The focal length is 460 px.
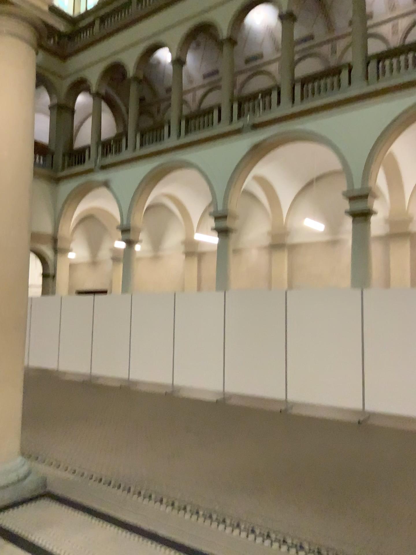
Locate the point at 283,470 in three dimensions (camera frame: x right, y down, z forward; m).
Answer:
(0.69, 1.78, 4.24)

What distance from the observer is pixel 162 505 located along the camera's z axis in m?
3.73

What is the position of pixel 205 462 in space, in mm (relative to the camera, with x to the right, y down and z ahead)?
(-29, 1777, 4438)

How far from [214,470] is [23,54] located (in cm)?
414

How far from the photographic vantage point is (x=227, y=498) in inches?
150

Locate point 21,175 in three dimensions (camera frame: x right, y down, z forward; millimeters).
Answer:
(-1631, -873, 4043)

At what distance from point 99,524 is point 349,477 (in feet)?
7.02

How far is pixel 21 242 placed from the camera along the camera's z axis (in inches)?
157

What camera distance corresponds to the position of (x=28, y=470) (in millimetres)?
3807

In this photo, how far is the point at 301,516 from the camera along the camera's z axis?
3586mm

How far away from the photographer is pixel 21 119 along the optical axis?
159 inches

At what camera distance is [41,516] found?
347 centimetres

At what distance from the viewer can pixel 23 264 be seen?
4.01m

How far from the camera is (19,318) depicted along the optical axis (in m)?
3.96
